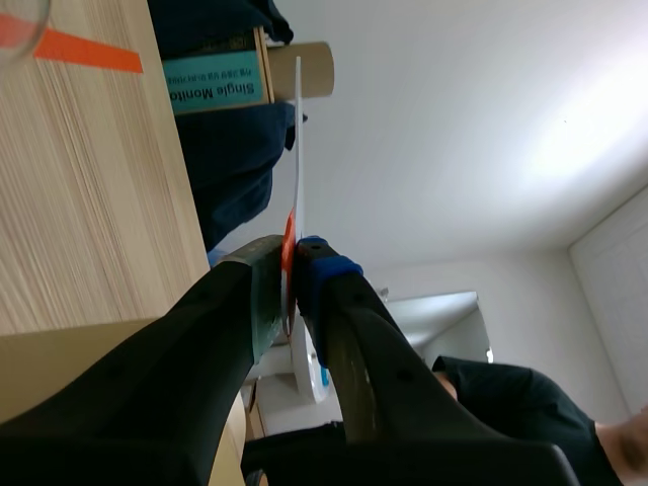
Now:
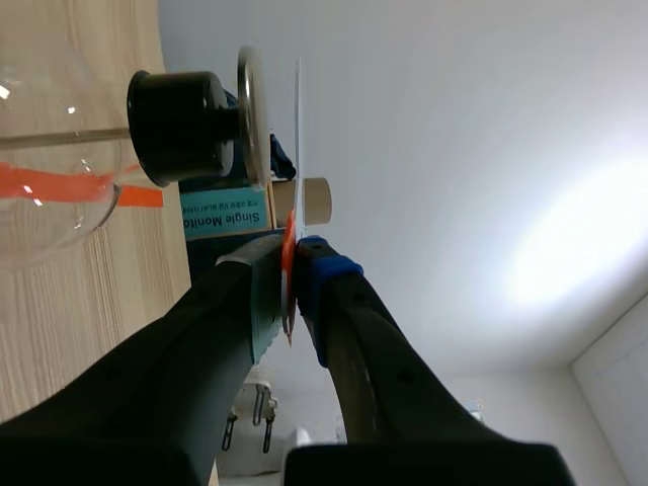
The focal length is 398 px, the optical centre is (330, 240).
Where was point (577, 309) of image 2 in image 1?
[584, 194]
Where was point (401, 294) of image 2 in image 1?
[406, 178]
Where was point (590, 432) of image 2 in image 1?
[577, 309]
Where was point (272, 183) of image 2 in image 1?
[267, 49]
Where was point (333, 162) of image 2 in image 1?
[336, 29]
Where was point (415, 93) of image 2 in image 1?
out of view
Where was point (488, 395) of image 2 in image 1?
[485, 276]
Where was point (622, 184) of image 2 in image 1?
out of view
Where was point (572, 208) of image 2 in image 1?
[598, 83]
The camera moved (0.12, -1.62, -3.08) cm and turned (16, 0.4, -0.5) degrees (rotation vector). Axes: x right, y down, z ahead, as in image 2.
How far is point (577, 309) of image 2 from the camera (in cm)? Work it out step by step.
Same point in image 1: (584, 194)
Lens distortion: small
Without the rotation = (584, 194) rotated by (-16, -0.4, 0.5) degrees = (582, 308)
Parallax in x = 582 - 577 = 5 px, too small to triangulate
Depth by eye ≈ 181.3 cm
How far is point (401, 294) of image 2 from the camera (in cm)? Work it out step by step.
Same point in image 1: (406, 178)
Lens distortion: small
Without the rotation = (406, 178) rotated by (-16, -0.4, 0.5) degrees = (403, 291)
Parallax in y = 291 - 294 = -3 px, too small to triangulate
Depth by eye ≈ 161.6 cm
